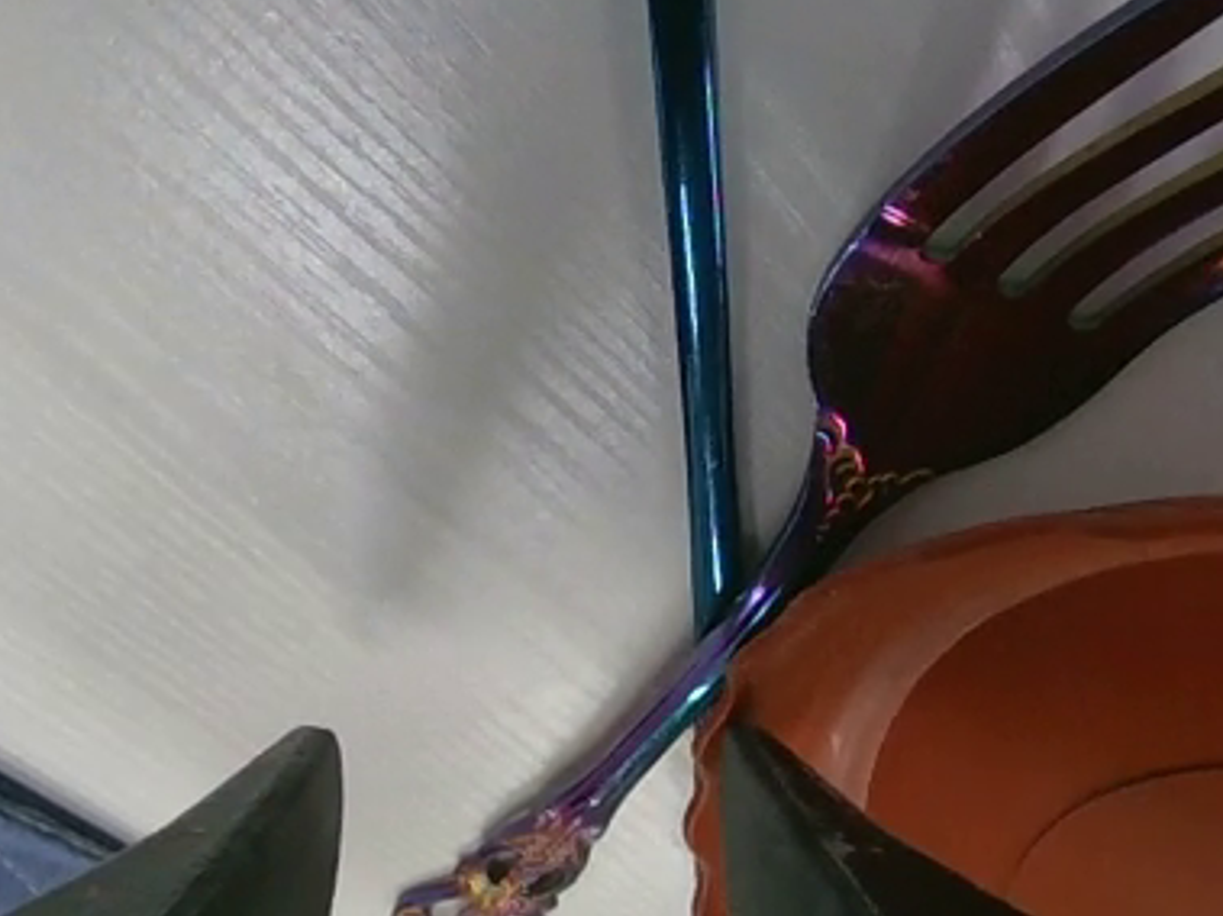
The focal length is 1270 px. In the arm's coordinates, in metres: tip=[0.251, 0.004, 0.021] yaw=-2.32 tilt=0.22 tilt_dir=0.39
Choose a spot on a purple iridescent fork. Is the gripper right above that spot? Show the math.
Purple iridescent fork: at (956, 343)
Where the gripper would land: (546, 669)
Offset right in the picture ~ 0.037 m
Offset up in the picture ~ 0.057 m
Picture right, in the arm's axes = (cos(yaw), sin(yaw)) = (cos(-2.32), sin(-2.32)) = (-0.681, -0.732)
Picture up, in the arm's axes = (-sin(yaw), cos(yaw)) = (0.732, -0.681)
Move = offset right * picture right + offset up * picture up = 0.037 * (-0.681, -0.732) + 0.057 * (0.732, -0.681) = (0.017, -0.066) m
Target = tip + move = (0.251, 0.004) + (0.017, -0.066) = (0.268, -0.062) m
Length of the move = sqrt(0.017**2 + (-0.066)**2) = 0.068 m
Lined up (within 0.02 m)? 0.068 >= 0.02, so no
